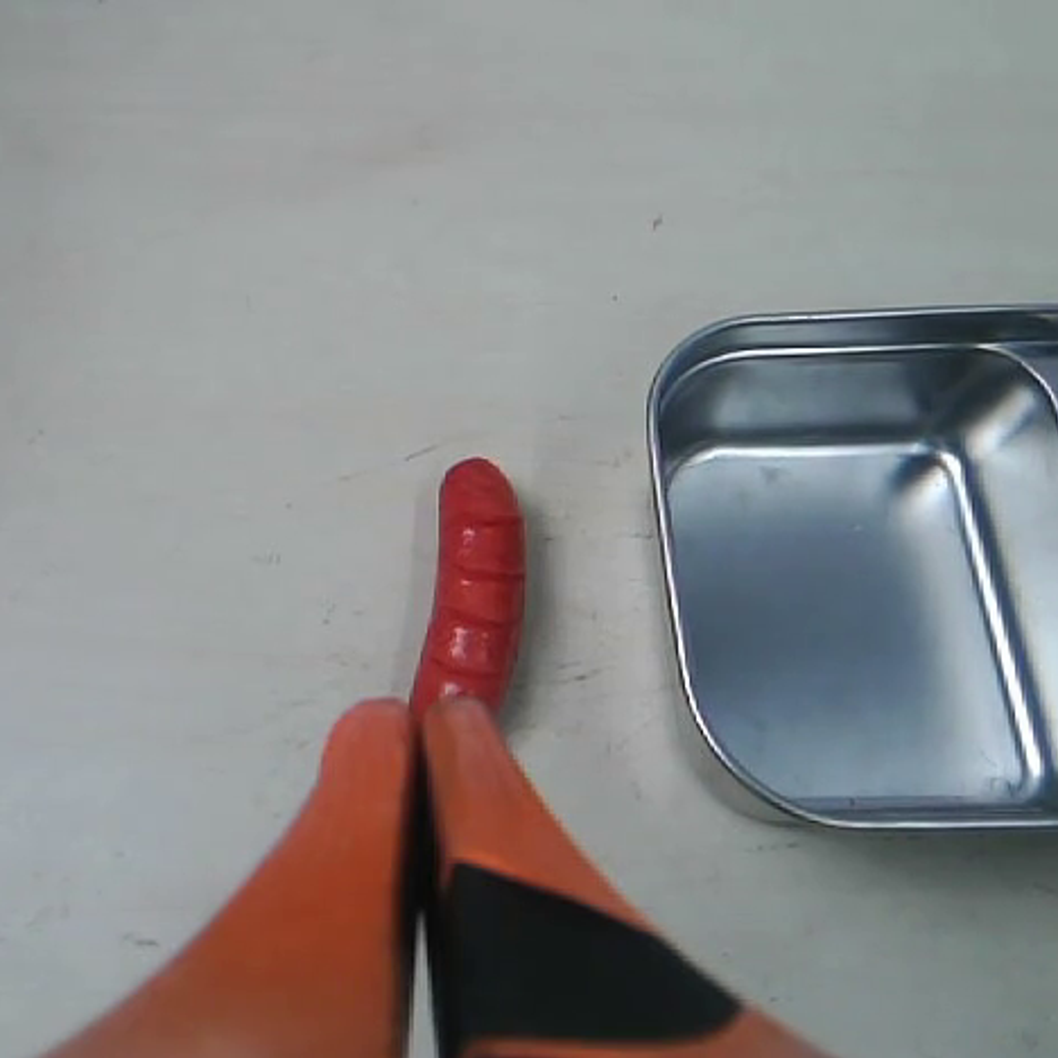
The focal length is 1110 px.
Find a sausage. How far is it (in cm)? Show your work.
Position in the image: (473, 591)
Opposite edges: (437, 580), (524, 591)
Apparent size = sqrt((524 - 437)^2 + (591 - 580)^2) = 88 px
True size ≈ 2.7 cm
Depth = focal length * true size / apparent size = 1110 * 2.7 / 88 = 34.1 cm
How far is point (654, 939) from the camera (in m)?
0.074
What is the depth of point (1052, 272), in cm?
41.8
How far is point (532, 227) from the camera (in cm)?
42.8
